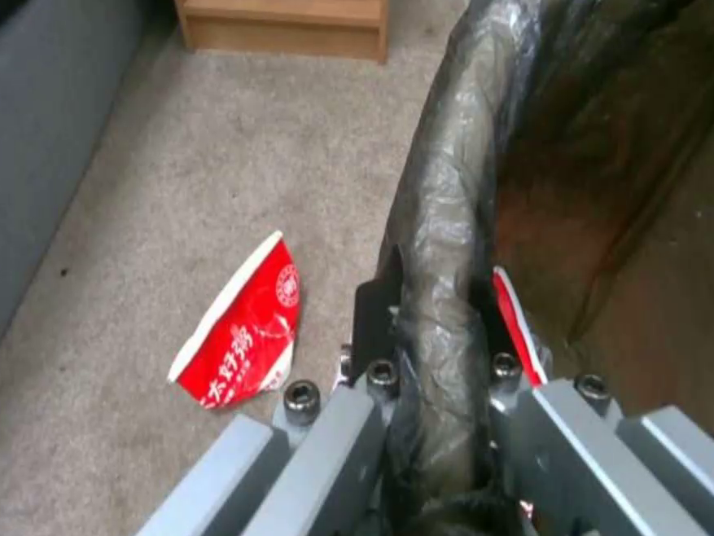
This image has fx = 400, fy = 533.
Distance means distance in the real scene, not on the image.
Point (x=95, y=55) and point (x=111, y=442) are 47.3 cm apart.
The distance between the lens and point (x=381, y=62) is 80.3 cm.
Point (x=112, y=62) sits 70.0 cm from the camera.
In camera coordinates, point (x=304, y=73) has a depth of 78.2 cm.
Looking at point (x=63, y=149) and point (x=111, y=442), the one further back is point (x=63, y=149).
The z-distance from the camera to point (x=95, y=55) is 64.5 cm.
